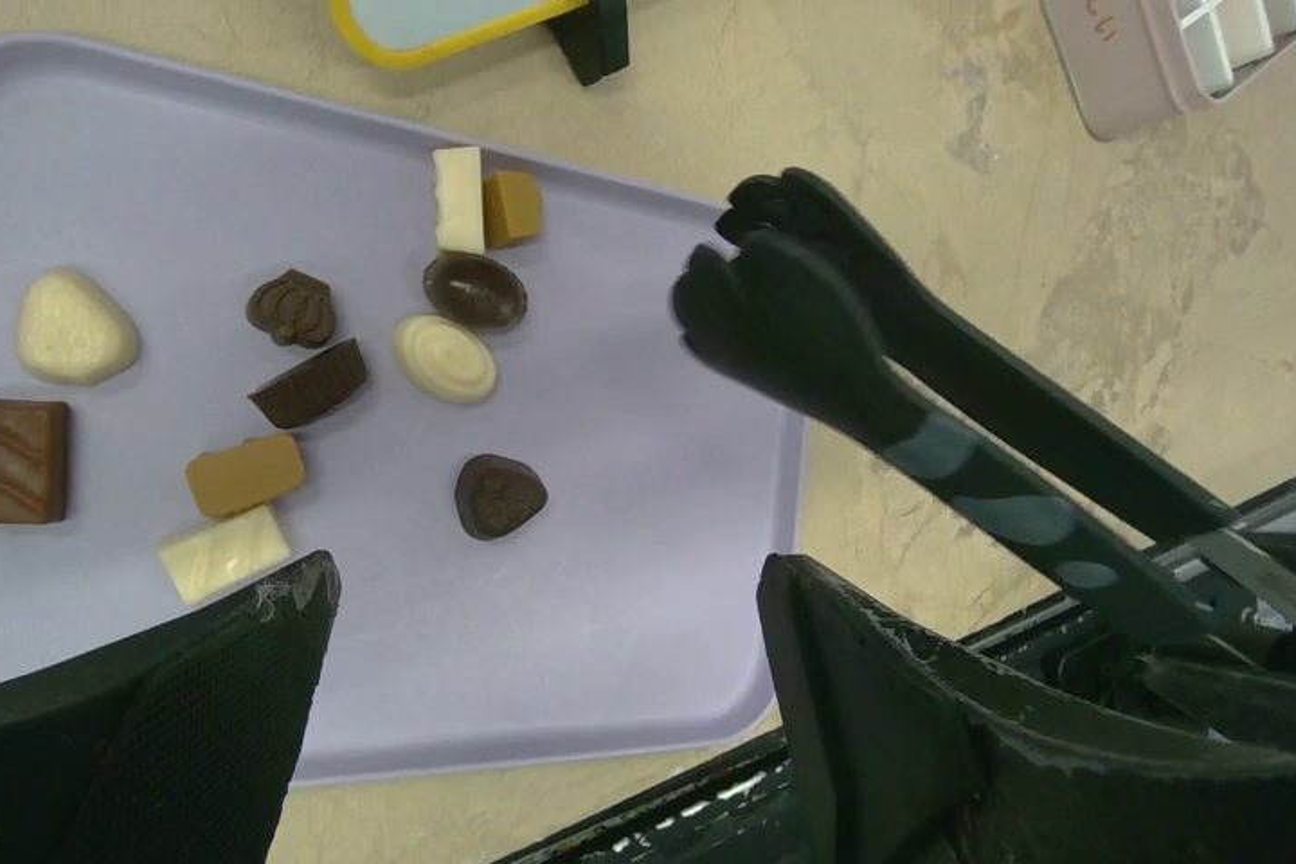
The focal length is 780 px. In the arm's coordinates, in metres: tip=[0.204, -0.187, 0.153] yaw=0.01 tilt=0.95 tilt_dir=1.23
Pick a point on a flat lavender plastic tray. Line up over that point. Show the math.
Flat lavender plastic tray: pixel (641, 594)
Spot straight below the gripper: (413, 523)
Offset right in the image ≈ 0.093 m
Offset up in the image ≈ -0.031 m
Image right, in the arm's axes = (cos(yaw), sin(yaw)) = (cos(0.01), sin(0.01)) = (1.000, 0.010)
Image up, in the arm's axes = (-sin(yaw), cos(yaw)) = (-0.010, 1.000)
Move = offset right × image right + offset up × image up = 0.093 × (1.000, 0.010) + (-0.031) × (-0.010, 1.000) = (0.093, -0.030) m
Goal = tip + move = (0.204, -0.187) + (0.093, -0.030) = (0.297, -0.217) m
Distance to move = √(0.093² + (-0.030)²) = 0.098 m
Lined up before moving (within 0.02 m)? 0.098 ≥ 0.02, so no
